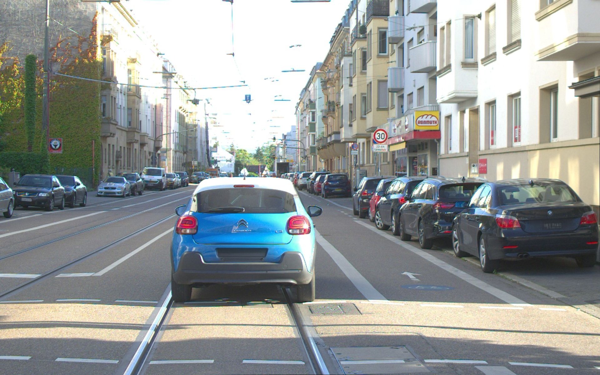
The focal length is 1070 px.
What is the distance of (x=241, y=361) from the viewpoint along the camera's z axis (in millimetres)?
8744

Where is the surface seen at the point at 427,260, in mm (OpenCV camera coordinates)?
(2348, 1388, 19428)

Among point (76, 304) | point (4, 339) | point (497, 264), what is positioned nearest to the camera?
point (4, 339)

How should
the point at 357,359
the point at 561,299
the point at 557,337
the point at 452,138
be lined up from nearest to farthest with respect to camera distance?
the point at 357,359, the point at 557,337, the point at 561,299, the point at 452,138

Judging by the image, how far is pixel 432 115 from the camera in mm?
45502

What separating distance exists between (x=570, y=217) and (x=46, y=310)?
8.38 metres

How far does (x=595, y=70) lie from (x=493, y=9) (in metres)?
12.1

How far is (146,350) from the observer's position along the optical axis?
9.19 metres

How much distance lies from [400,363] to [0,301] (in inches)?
236

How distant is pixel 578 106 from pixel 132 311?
17.4 meters

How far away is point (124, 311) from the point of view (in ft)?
38.4

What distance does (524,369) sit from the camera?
856 cm

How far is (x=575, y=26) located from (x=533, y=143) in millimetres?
8077

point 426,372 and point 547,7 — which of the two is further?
point 547,7

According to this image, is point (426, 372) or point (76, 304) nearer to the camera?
point (426, 372)

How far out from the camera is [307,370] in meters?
8.44

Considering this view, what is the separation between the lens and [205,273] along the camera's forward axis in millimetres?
11611

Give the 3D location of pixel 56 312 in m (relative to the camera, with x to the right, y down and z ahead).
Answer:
(-2.64, 1.39, 11.71)

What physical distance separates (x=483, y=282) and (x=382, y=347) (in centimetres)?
680

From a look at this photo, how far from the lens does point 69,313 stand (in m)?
11.4

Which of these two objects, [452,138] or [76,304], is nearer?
[76,304]

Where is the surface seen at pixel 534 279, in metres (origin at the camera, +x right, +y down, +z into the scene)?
(3.56, 1.43, 16.13)

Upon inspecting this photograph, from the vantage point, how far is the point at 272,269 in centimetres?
1167
